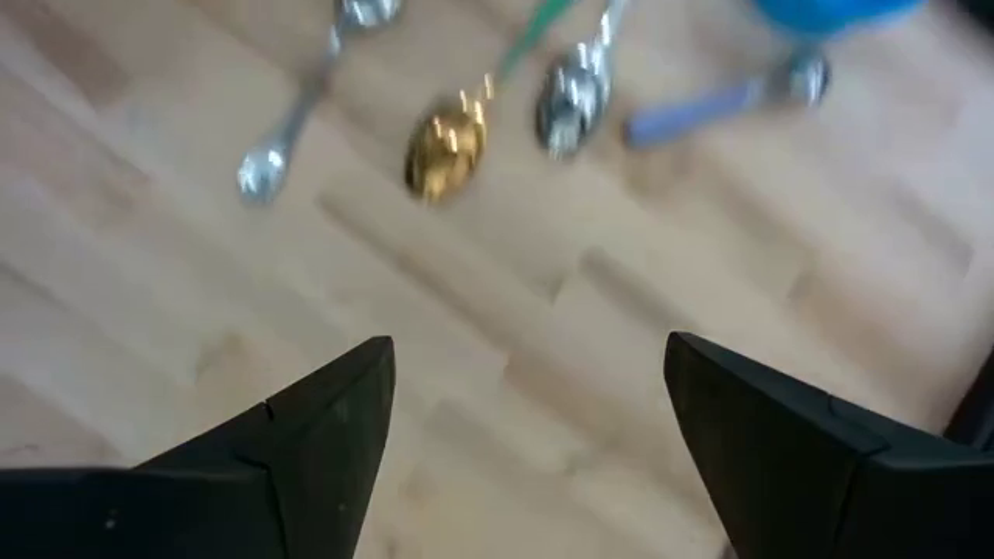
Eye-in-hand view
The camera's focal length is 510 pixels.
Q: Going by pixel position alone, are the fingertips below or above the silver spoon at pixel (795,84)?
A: In the picture, the fingertips are below the silver spoon at pixel (795,84).
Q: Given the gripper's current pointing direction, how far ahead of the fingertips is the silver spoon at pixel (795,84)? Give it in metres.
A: 0.280 m or so.
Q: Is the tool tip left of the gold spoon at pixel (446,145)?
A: no
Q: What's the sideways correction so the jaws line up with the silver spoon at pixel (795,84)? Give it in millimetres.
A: Best guess: 200 mm to the right.
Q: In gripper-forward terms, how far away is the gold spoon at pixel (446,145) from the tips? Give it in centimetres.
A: About 23.6 cm, forward only.
